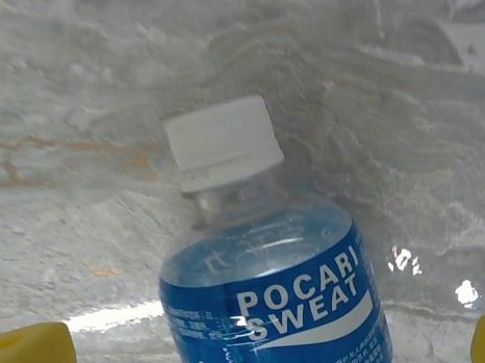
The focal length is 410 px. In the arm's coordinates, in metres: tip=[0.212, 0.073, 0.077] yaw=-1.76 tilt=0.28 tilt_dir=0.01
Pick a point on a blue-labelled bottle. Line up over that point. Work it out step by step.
Blue-labelled bottle: at (271, 299)
Going straight down, the gripper lands at: (274, 327)
Gap right in the image ~ 0.000 m
Gap up in the image ~ 0.007 m
Image right, in the arm's axes = (cos(yaw), sin(yaw)) = (cos(-1.76), sin(-1.76)) = (-0.188, -0.982)
Image up, in the arm's axes = (-sin(yaw), cos(yaw)) = (0.982, -0.188)
Move = gap right * image right + gap up * image up = 0.000 * (-0.188, -0.982) + 0.007 * (0.982, -0.188) = (0.007, -0.001) m
Goal = tip + move = (0.212, 0.073) + (0.007, -0.001) = (0.219, 0.072) m
Distance to move = sqrt(0.007**2 + (-0.001)**2) = 0.007 m
Lined up before moving (within 0.02 m)? 0.007 < 0.02, so yes
